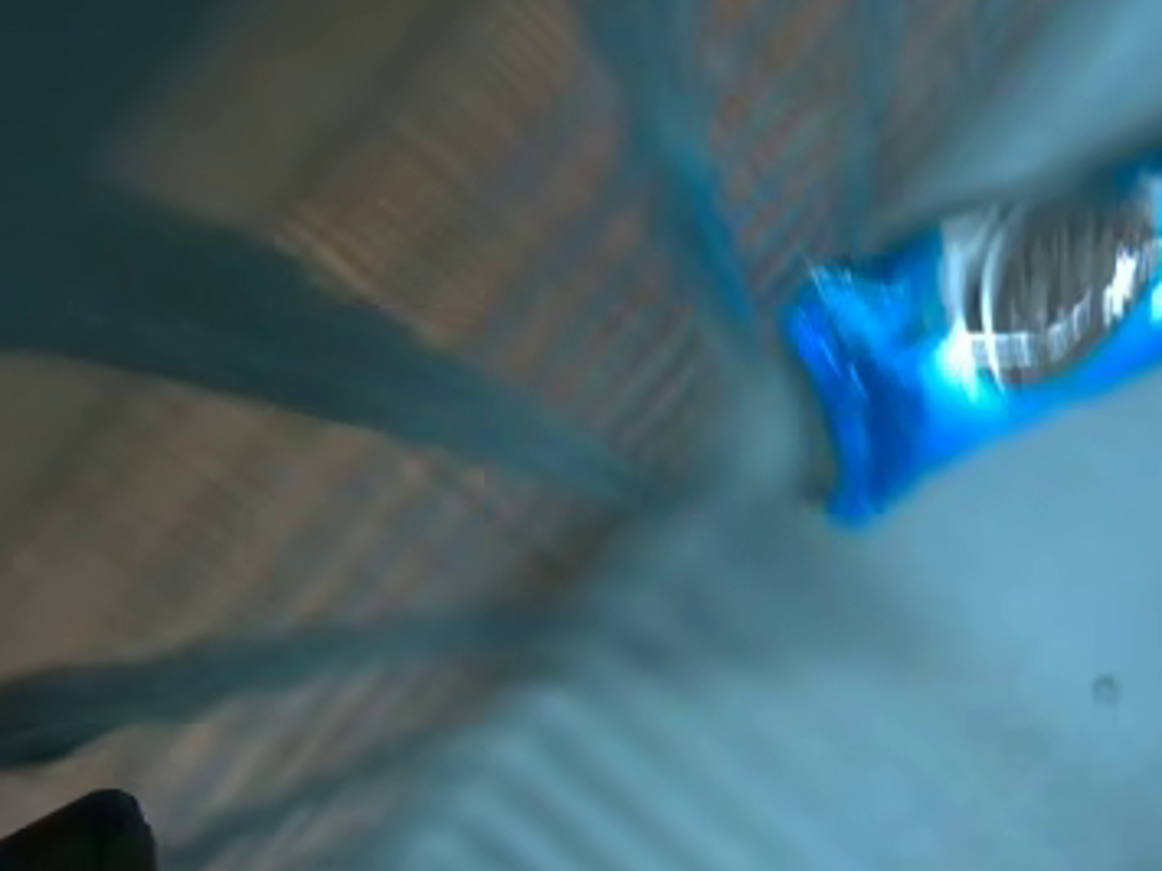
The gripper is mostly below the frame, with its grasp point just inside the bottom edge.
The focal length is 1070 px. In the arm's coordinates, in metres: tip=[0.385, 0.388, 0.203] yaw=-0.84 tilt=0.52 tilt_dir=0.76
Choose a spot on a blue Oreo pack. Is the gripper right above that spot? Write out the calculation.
Blue Oreo pack: at (960, 332)
Spot straight below the gripper: (704, 655)
Offset right in the image ≈ 0.055 m
Offset up in the image ≈ 0.074 m
Image right, in the arm's axes = (cos(yaw), sin(yaw)) = (cos(-0.84), sin(-0.84)) = (0.667, -0.745)
Image up, in the arm's axes = (-sin(yaw), cos(yaw)) = (0.745, 0.667)
Move = offset right · image right + offset up · image up = 0.055 · (0.667, -0.745) + 0.074 · (0.745, 0.667) = (0.092, 0.008) m
New position = tip + move = (0.385, 0.388) + (0.092, 0.008) = (0.477, 0.396) m
Length of the move = √(0.092² + 0.008²) = 0.092 m
Lined up (within 0.02 m)? 0.092 ≥ 0.02, so no
